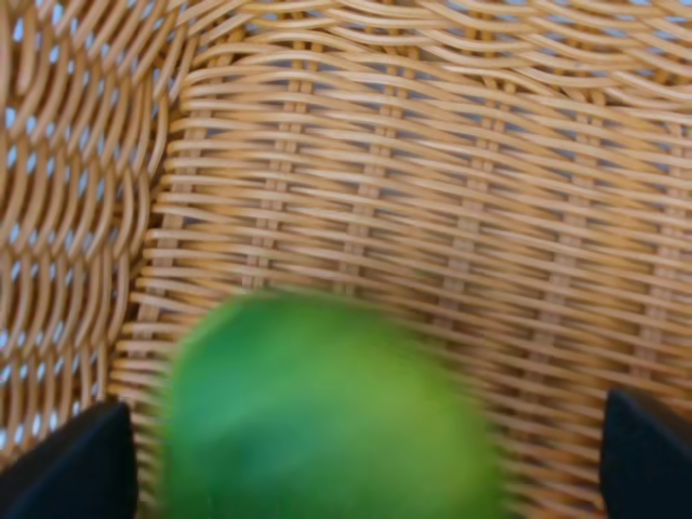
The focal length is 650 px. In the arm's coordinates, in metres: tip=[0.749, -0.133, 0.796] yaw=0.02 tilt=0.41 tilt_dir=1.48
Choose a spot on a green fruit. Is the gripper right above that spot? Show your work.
Green fruit: at (325, 415)
Going straight down, the gripper lands at: (370, 431)
Offset right in the image: about -0.009 m
Offset up in the image: about 0.006 m
Image right, in the arm's axes = (cos(yaw), sin(yaw)) = (cos(0.02), sin(0.02)) = (1.000, 0.020)
Image up, in the arm's axes = (-sin(yaw), cos(yaw)) = (-0.020, 1.000)
Move = offset right * image right + offset up * image up = -0.009 * (1.000, 0.020) + 0.006 * (-0.020, 1.000) = (-0.009, 0.006) m
Target = tip + move = (0.749, -0.133) + (-0.009, 0.006) = (0.740, -0.127) m
Length of the move = sqrt((-0.009)^2 + 0.006^2) = 0.011 m
Lined up (within 0.02 m)? 0.011 < 0.02, so yes
